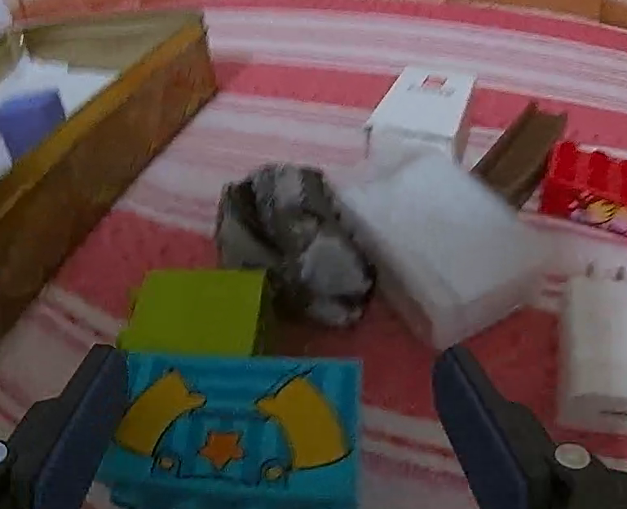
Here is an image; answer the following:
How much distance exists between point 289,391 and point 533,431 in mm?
60

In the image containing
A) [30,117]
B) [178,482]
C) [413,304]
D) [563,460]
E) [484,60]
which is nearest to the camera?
[563,460]

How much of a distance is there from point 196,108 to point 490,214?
0.190 metres

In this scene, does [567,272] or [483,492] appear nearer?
[483,492]

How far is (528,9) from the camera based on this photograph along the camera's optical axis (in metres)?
0.399

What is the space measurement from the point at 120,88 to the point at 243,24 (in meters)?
0.229

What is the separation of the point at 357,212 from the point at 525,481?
0.406ft

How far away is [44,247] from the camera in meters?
0.191

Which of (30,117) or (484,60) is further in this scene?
(484,60)

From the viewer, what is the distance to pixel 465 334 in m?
0.156

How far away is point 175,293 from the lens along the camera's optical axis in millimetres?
146

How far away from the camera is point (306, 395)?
0.391 feet

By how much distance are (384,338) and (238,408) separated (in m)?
0.065

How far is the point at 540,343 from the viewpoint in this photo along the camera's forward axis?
6.24 inches

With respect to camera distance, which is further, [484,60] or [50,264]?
[484,60]

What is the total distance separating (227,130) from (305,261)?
0.470 feet

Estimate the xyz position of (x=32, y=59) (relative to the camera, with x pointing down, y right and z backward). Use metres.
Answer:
(-0.161, -0.235, -0.348)

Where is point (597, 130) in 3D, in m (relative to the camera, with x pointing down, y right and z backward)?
(-0.068, 0.164, -0.248)

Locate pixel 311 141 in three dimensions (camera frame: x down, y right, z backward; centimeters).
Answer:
(-5.9, -0.1, -25.6)

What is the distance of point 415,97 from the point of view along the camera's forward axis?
0.770 feet

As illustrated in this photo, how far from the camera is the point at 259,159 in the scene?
9.79 inches

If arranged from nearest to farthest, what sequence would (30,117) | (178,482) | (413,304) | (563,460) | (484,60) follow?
1. (563,460)
2. (178,482)
3. (413,304)
4. (30,117)
5. (484,60)

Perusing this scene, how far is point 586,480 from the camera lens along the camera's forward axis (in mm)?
67
